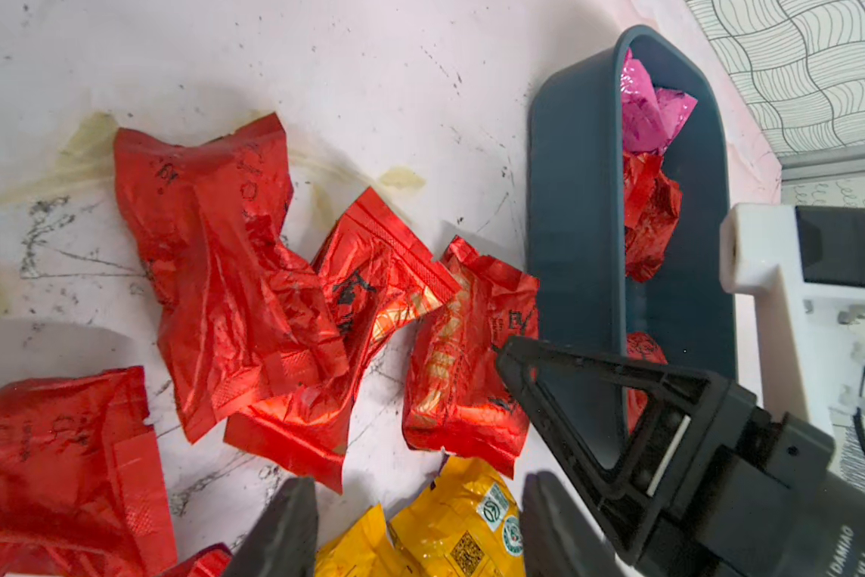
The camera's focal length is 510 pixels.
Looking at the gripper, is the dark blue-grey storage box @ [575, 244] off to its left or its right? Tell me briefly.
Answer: Looks like right.
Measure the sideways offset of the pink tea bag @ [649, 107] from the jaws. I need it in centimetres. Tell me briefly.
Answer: From here, 14.9 centimeters right.
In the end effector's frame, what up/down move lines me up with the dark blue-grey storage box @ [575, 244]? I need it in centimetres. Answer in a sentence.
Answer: Move 4.9 centimeters down.
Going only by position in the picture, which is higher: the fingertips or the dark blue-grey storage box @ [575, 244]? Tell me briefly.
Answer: The dark blue-grey storage box @ [575, 244] is higher in the picture.
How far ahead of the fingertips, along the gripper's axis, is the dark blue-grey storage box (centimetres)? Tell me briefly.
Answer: 17.6 centimeters forward.
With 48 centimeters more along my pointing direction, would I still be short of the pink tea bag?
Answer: Nope
